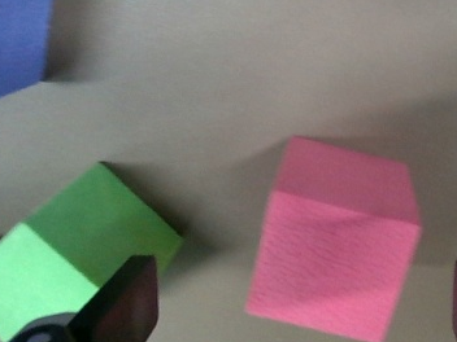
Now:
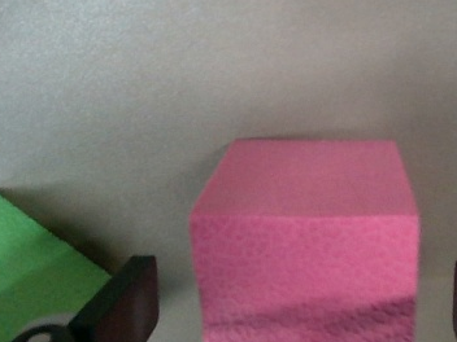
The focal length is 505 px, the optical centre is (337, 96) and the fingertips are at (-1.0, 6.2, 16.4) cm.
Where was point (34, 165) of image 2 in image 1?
[134, 145]
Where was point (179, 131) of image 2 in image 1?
[250, 124]
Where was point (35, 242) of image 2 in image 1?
[131, 206]
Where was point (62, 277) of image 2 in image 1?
[150, 234]
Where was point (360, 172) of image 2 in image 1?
[384, 185]
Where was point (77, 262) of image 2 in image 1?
[157, 224]
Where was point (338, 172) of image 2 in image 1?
[369, 183]
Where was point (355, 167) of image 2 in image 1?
[381, 180]
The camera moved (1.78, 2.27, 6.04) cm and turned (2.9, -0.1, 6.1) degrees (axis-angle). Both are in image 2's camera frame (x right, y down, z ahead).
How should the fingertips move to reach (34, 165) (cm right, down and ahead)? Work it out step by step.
In image 1: (134, 145)
Lens distortion: small
With the camera's turn undone = (134, 145) rotated by (-2.9, 0.1, -6.1) degrees = (141, 192)
Shift in x = 141 - 34 = 107 px
Pixels from centre = 141 - 337 = -196 px
Depth = (focal length * move right - pixels from centre * move ahead) / shift = (505 * 1.78 - (-196) * 6.04) / 107 = (898.9 - (-1183.84)) / 107 = 2082.74 / 107 = 19.5 cm
Right of the camera ≈ -11.9 cm
Down from the camera ≈ 2.7 cm
Offset = (right, down, depth) - fingertips = (-11.9, 2.7, 19.5) - (-1.0, 6.2, 16.4) = (-10.9, -3.5, 3.1) cm
Would closing now pinch that exact spot? no
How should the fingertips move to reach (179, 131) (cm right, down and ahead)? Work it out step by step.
In image 1: (250, 124)
Lens distortion: small
With the camera's turn undone = (250, 124) rotated by (-2.9, 0.1, -6.1) degrees = (255, 159)
Shift in x = 255 - 179 = 76 px
Pixels from centre = 255 - 337 = -82 px
Depth = (focal length * move right - pixels from centre * move ahead) / shift = (505 * 1.78 - (-82) * 6.04) / 76 = (898.9 - (-495.28)) / 76 = 1394.18 / 76 = 18.3 cm
Right of the camera = (x - centre x) * depth / focal length = (179 - 337) * 18.3 / 505 = -5.7 cm
Down from the camera = (y - centre y) * depth / focal length = (131 - 96) * 18.3 / 505 = 1.3 cm
Offset = (right, down, depth) - fingertips = (-5.7, 1.3, 18.3) - (-1.0, 6.2, 16.4) = (-4.7, -4.9, 1.9) cm
Would closing now pinch that exact spot? no
